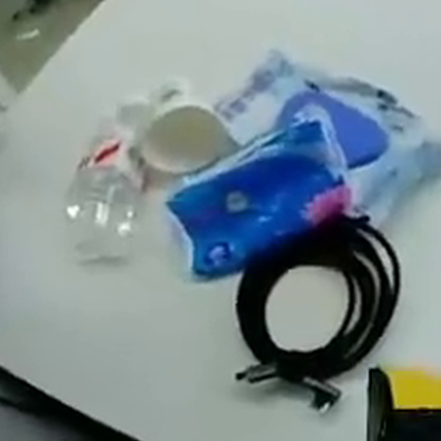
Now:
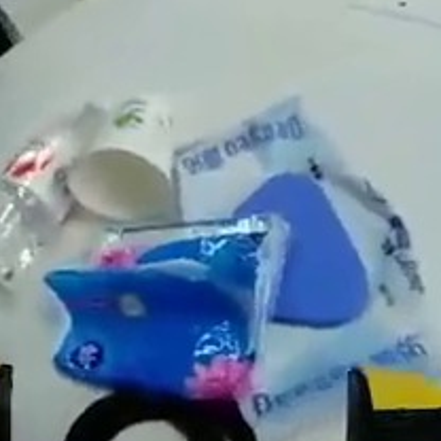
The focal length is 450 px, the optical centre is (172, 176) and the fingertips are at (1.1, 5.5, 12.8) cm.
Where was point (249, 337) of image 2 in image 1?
[333, 170]
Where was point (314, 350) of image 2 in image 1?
[372, 174]
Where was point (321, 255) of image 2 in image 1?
[345, 125]
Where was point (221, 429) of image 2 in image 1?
[346, 245]
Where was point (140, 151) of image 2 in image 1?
[196, 104]
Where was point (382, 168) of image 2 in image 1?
[355, 71]
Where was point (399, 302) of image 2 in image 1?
[407, 127]
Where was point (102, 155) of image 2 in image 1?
[166, 119]
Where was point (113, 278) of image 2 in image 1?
[219, 183]
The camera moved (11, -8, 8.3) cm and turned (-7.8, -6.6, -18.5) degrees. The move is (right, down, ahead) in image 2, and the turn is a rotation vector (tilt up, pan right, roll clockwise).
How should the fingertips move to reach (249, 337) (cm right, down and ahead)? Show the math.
Match in image 1: (333, 170)
Lens distortion: noticeable, but triangulation still works here
Without the rotation = (333, 170) rotated by (7.8, 6.6, 18.5) degrees = (397, 171)
Parallax in y = 171 - 337 = -166 px
Pixels from centre = 171 - 176 = -5 px
Depth = (focal length * move down - pixels from centre * move ahead) / parallax = (450 * (-8) - (-5) * 8.3) / (-166) = (-3600 - (-41.5)) / (-166) = -3558.5 / (-166) = 21.4 cm
Right of the camera ~ 3.9 cm
Down from the camera ~ 8.1 cm
From the fingertips = (right, down, depth) - fingertips = (3.9, 8.1, 21.4) - (1.1, 5.5, 12.8) = (2.8, 2.6, 8.6) cm
Would closing now pinch that exact spot? no
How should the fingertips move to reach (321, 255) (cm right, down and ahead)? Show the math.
Match in image 1: (345, 125)
Lens distortion: noticeable, but triangulation still works here
Without the rotation = (345, 125) rotated by (7.8, 6.6, 18.5) degrees = (428, 129)
Parallax in y = 129 - 255 = -126 px
Pixels from centre = 129 - 176 = -47 px
Depth = (focal length * move down - pixels from centre * move ahead) / parallax = (450 * (-8) - (-47) * 8.3) / (-126) = (-3600 - (-390.1)) / (-126) = -3209.9 / (-126) = 25.5 cm
Right of the camera ~ 8.9 cm
Down from the camera ~ 4.7 cm
From the fingertips = (right, down, depth) - fingertips = (8.9, 4.7, 25.5) - (1.1, 5.5, 12.8) = (7.8, -0.8, 12.7) cm
Would closing now pinch that exact spot? no
